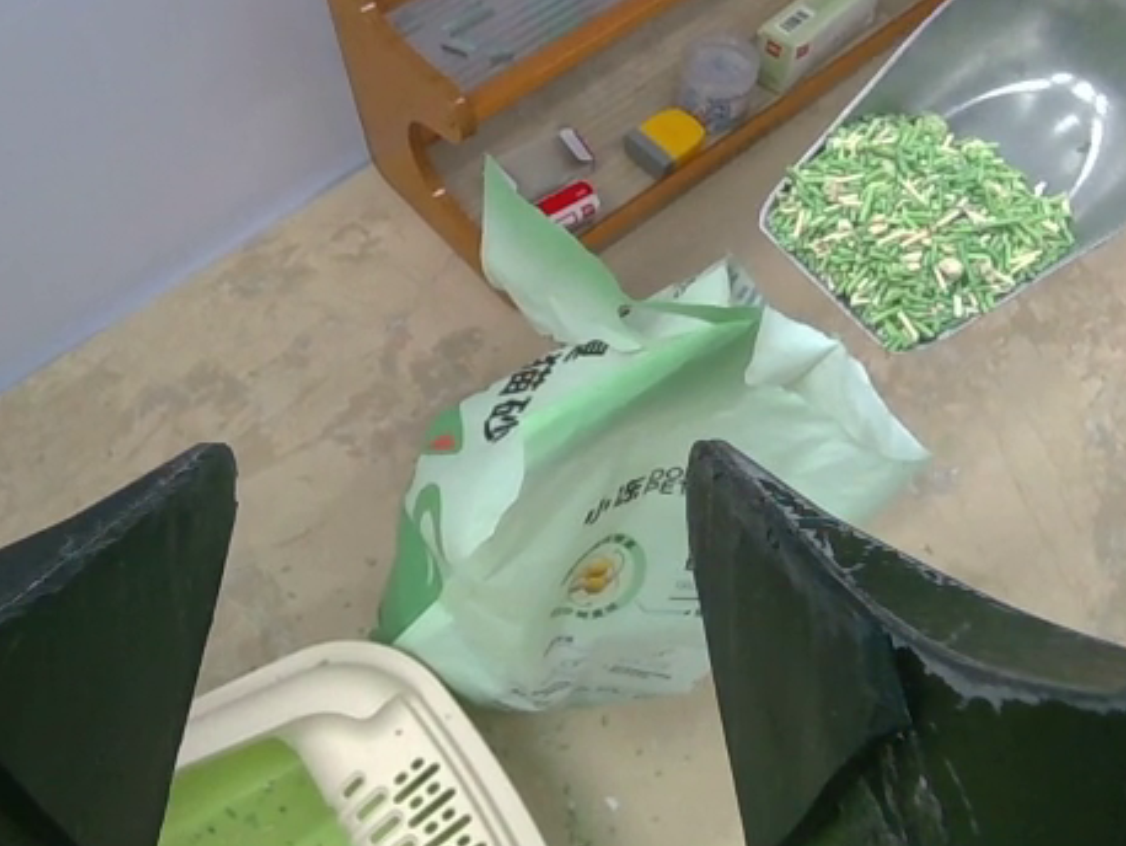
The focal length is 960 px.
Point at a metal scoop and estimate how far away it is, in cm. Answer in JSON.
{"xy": [1085, 65], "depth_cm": 28.2}
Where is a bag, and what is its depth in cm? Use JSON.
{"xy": [539, 589], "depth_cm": 37.7}
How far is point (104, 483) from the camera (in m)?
0.644
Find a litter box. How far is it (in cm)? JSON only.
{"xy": [333, 766], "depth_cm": 45.4}
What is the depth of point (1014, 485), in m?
0.586
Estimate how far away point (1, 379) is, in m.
0.688
